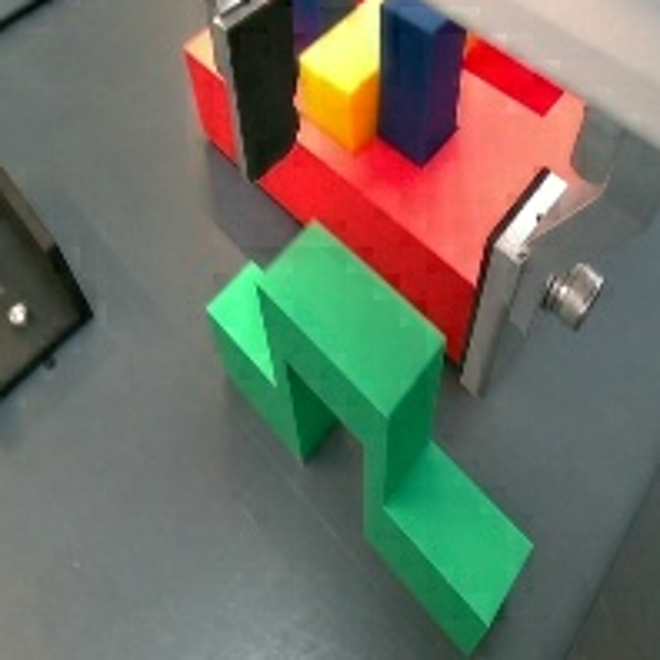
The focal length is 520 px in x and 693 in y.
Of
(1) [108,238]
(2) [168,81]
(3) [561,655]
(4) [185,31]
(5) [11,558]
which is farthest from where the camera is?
(4) [185,31]

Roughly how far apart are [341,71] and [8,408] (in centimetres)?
22.4

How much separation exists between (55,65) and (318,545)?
1.212 ft

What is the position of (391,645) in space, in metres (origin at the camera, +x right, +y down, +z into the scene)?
(0.027, 0.102, 0.221)

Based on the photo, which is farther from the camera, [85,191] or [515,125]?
[85,191]

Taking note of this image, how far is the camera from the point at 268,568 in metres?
0.238

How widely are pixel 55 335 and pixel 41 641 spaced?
125 millimetres

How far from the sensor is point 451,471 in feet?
0.679

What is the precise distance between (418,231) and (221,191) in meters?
0.155

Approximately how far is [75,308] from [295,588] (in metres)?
0.180

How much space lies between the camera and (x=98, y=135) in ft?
1.257

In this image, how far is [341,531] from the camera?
0.244m

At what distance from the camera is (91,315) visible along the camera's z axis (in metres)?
0.306

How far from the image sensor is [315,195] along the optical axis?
30.1cm

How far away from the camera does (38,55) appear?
433 millimetres

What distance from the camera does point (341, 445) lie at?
0.866ft

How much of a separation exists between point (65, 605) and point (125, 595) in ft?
0.091

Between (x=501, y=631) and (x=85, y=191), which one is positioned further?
(x=85, y=191)

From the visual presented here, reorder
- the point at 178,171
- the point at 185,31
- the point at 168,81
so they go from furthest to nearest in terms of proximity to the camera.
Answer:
the point at 185,31 → the point at 168,81 → the point at 178,171

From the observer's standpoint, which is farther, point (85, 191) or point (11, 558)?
point (85, 191)

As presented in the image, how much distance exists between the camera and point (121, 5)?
1.509ft

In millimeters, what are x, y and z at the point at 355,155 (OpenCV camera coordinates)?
(13, -70, 278)

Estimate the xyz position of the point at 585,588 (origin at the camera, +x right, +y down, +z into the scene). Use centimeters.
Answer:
(11.4, 8.7, 22.7)
